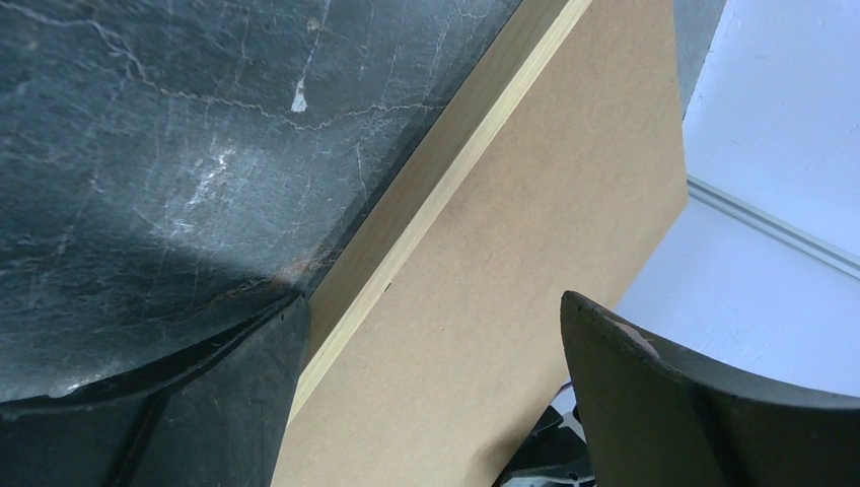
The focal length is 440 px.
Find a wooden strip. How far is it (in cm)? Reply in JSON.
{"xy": [422, 188], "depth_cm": 15.1}
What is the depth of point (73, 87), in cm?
6.9
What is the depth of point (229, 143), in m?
0.096
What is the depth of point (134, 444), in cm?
6.3
